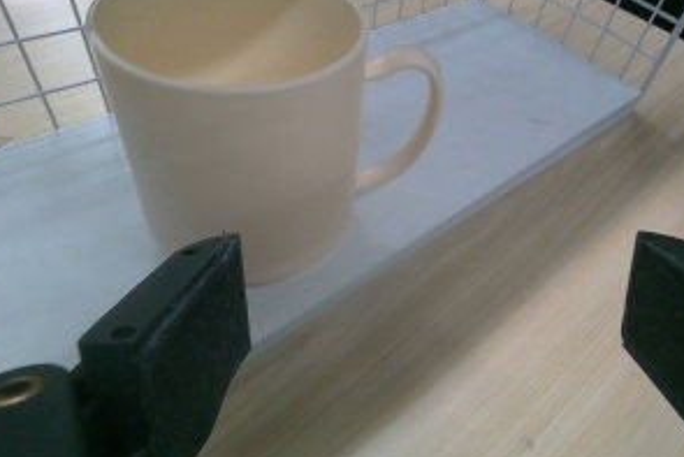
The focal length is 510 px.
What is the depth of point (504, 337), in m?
0.217
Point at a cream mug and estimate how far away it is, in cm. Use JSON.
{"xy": [228, 38], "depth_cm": 19.4}
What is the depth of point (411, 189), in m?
0.245
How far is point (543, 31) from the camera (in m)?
0.402
